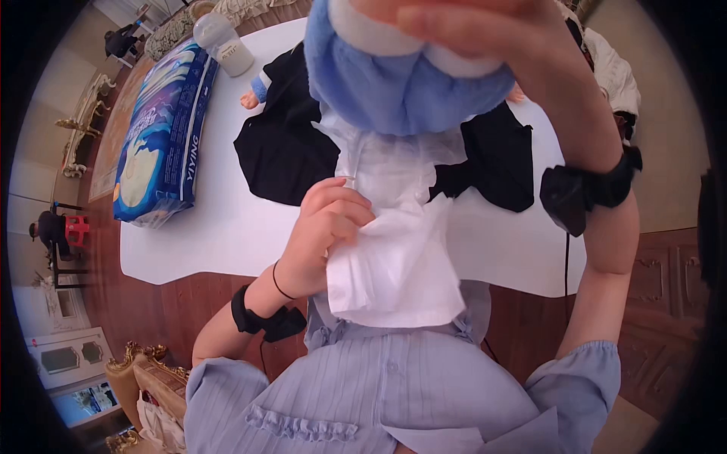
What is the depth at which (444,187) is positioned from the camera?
0.913ft

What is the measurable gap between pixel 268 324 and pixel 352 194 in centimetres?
19.8

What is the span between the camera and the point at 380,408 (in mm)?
179

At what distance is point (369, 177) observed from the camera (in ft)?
0.897

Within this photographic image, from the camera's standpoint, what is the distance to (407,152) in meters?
0.286

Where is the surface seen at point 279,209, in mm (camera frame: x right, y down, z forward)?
(-121, -27, 315)

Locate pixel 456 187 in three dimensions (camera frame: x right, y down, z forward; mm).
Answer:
(120, -54, 281)

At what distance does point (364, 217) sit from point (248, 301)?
171 millimetres

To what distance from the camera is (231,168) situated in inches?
12.79

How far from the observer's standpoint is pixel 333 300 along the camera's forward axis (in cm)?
17.4

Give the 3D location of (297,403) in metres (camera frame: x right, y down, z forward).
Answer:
(-0.068, 0.180, 0.181)

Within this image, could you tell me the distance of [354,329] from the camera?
37.0cm

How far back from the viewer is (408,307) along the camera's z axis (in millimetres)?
172

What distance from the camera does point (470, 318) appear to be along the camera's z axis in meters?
0.399

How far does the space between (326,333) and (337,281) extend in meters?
0.247
